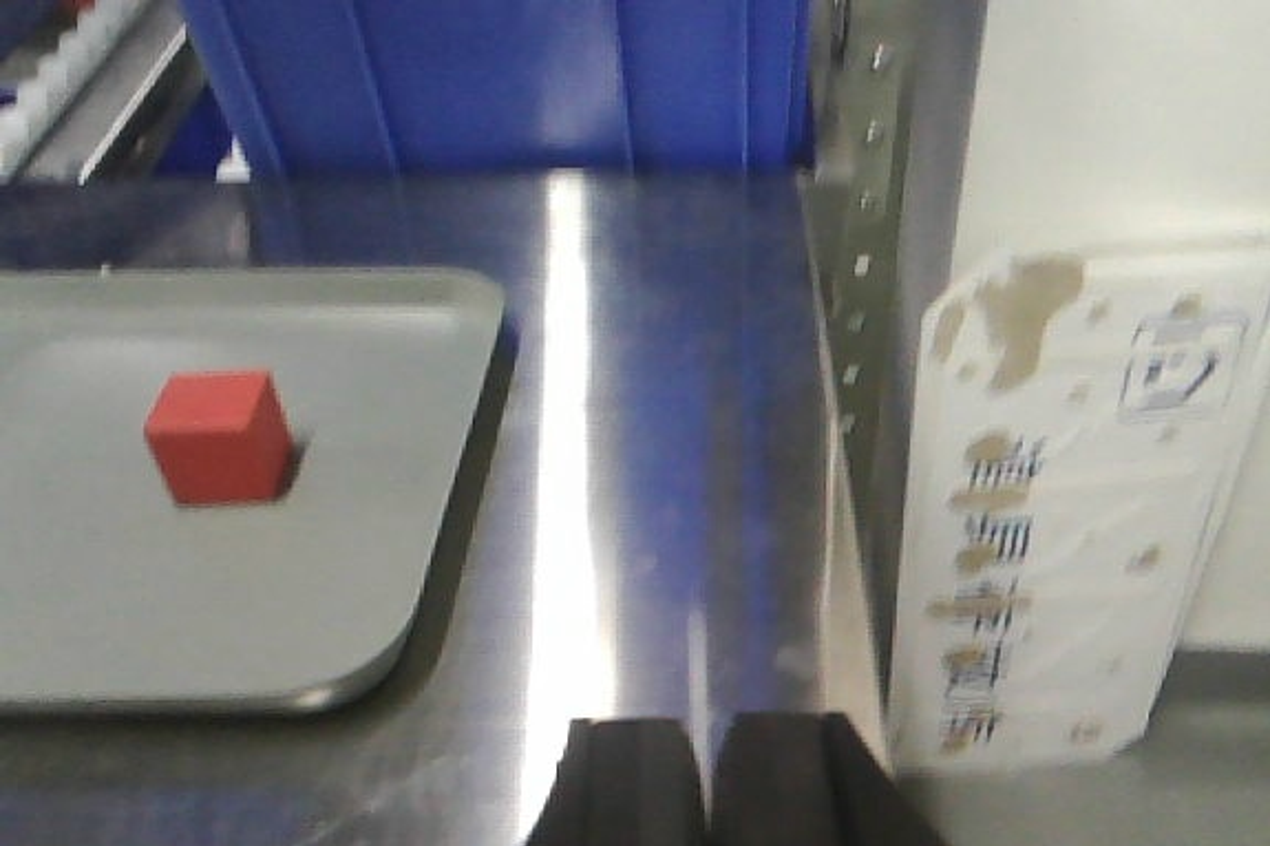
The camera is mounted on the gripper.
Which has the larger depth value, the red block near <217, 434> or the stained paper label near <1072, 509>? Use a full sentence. Of the red block near <217, 434> and the stained paper label near <1072, 509>, the one farther from the camera is the stained paper label.
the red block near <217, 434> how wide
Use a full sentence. Side to side, the width of the red block near <217, 434> is about 4.8 centimeters.
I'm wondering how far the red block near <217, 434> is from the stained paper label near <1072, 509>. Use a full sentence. The stained paper label near <1072, 509> and the red block near <217, 434> are 76.1 centimeters apart.
